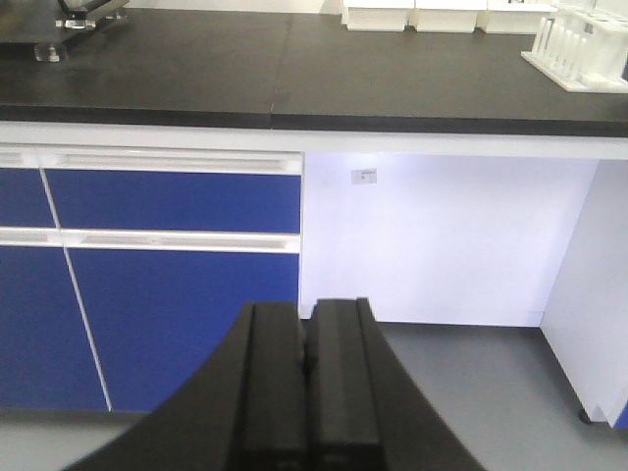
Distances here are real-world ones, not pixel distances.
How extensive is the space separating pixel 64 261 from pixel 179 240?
0.204 m

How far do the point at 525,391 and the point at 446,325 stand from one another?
256 millimetres

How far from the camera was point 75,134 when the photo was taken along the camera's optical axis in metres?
0.695

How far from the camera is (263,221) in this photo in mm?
782

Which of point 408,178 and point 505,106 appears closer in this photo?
point 505,106

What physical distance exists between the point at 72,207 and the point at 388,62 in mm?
598

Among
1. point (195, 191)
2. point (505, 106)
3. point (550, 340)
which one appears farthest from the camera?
point (550, 340)

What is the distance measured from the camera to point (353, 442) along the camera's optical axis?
0.071 metres

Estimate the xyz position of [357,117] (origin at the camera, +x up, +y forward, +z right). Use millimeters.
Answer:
(134, 666, 76)

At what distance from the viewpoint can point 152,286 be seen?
0.852 meters

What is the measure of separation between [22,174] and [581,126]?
811mm

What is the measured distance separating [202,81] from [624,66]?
67.2 centimetres

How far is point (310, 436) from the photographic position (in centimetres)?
7.6

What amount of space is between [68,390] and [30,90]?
611mm

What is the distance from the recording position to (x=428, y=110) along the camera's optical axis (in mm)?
683

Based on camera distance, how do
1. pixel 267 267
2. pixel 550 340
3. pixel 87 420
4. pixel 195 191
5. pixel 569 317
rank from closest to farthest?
pixel 195 191 < pixel 267 267 < pixel 87 420 < pixel 569 317 < pixel 550 340

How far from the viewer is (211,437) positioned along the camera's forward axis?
0.225ft

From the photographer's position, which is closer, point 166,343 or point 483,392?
point 166,343

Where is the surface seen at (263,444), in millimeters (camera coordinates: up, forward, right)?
(-35, 75, -6)

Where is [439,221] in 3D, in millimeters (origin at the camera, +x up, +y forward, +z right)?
(-16, 1177, 332)

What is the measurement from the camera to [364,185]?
1130mm

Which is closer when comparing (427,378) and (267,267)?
(267,267)

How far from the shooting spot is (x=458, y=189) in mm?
1131
